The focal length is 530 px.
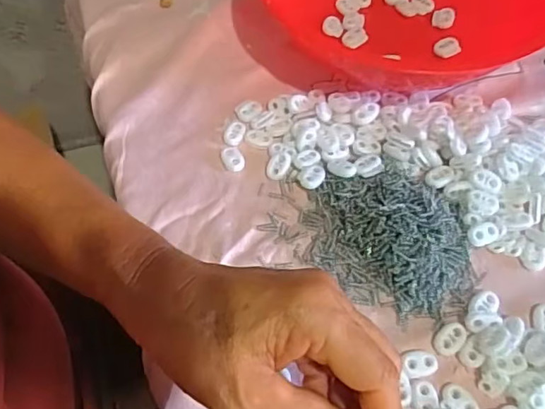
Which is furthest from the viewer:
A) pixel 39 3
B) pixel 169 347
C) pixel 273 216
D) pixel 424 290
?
pixel 39 3

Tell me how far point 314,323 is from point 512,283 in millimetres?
197

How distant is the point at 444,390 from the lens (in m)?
0.311

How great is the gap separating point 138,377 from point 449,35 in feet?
1.313

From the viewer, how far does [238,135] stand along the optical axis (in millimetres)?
406

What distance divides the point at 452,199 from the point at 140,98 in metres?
0.257

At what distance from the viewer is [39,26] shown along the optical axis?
838 mm

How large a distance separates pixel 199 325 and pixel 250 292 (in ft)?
0.085

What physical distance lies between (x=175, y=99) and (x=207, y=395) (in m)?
0.276

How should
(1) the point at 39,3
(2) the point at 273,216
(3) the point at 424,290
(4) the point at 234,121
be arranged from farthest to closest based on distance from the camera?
1. (1) the point at 39,3
2. (4) the point at 234,121
3. (2) the point at 273,216
4. (3) the point at 424,290

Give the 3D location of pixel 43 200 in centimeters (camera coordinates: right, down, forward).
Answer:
(-11.9, -0.2, 26.9)

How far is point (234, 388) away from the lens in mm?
217

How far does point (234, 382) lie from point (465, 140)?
266 millimetres

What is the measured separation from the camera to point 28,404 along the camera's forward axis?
0.902ft

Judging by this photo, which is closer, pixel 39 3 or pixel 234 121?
pixel 234 121

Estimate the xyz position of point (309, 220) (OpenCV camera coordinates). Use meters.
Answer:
(0.026, 0.011, 0.377)

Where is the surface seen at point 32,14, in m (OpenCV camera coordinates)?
(-0.378, -0.299, 0.818)

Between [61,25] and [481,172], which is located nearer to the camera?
[481,172]

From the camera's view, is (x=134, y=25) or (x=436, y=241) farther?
(x=134, y=25)

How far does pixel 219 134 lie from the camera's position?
414mm

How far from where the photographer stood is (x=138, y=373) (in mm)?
431

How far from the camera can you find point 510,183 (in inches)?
15.03

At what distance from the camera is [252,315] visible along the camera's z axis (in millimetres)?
222
